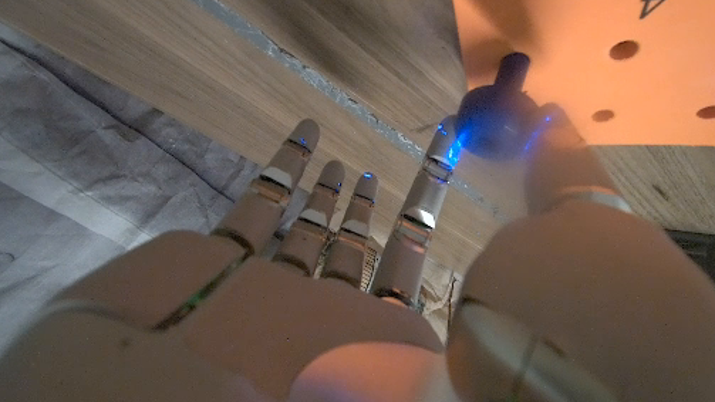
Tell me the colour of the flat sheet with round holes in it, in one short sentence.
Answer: The sheet with round holes is orange.
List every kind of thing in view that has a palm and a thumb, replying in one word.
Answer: Hand
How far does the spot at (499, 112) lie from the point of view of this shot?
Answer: approximately 4.7 inches
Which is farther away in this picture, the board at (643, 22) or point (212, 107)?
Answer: point (212, 107)
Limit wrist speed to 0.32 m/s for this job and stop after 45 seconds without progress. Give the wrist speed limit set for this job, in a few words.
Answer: 0.32 m/s
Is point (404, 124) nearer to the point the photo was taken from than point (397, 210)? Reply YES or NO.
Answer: YES
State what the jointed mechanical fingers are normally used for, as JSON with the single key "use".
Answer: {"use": "gripping and handling objects"}
